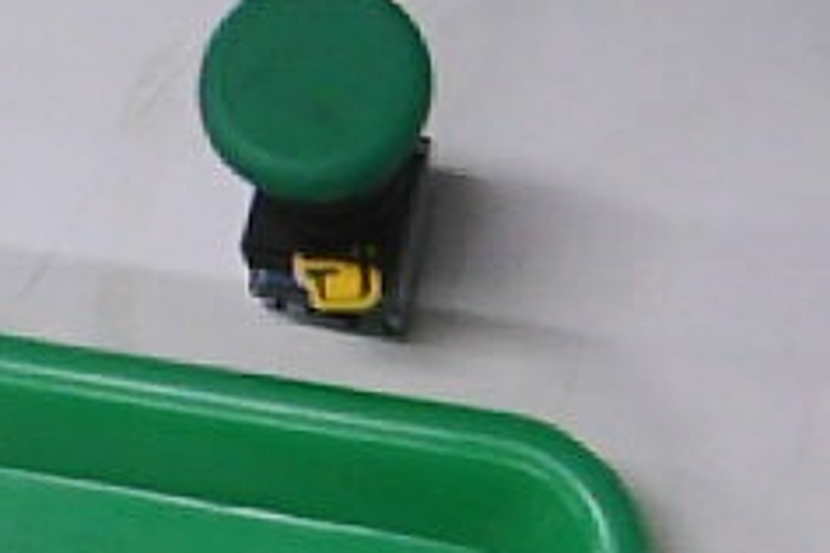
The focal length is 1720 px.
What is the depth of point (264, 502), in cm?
33.2
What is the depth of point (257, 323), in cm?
34.6
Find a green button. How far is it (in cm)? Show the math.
Position in the image: (316, 64)
Edges: (201, 89), (429, 89)
Size in pixels = 429 - 201 = 228 px
Actual size ≈ 3.7 cm
Depth = focal length * actual size / size in pixels = 1720 * 3.7 / 228 = 27.9 cm
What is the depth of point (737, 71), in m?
0.352
